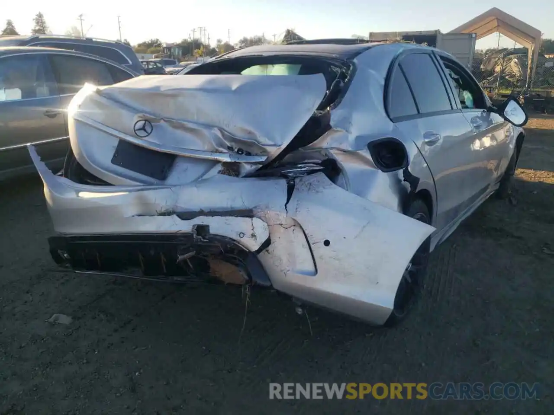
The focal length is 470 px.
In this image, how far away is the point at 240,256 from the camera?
7.47 feet

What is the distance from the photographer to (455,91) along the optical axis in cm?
393

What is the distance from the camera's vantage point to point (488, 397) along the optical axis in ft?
7.82

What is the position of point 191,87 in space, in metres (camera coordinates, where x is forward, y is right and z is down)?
(2.57, -0.47, -0.65)

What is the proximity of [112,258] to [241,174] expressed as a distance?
2.72 ft

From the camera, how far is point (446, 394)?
2408mm

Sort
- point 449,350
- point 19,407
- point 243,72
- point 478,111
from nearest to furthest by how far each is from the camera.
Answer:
point 19,407 → point 449,350 → point 243,72 → point 478,111

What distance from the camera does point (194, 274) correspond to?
2.43 metres

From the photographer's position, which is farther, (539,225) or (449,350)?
(539,225)

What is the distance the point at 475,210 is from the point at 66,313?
4.08 metres

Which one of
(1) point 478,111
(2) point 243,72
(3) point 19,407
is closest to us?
(3) point 19,407

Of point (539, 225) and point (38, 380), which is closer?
point (38, 380)

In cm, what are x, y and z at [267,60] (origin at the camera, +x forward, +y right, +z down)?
(336, -7, -105)

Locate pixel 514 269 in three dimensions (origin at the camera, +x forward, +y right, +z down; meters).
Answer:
(3.76, 1.90, 0.49)

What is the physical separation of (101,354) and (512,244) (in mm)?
3542

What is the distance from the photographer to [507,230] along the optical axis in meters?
4.58

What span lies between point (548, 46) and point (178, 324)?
66860 mm

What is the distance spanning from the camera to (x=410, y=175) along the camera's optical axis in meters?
2.75

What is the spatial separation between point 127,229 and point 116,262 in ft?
0.82

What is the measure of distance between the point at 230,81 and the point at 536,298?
2567 mm

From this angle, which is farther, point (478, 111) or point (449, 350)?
point (478, 111)

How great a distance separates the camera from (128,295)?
3.31m

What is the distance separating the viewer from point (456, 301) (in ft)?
10.7
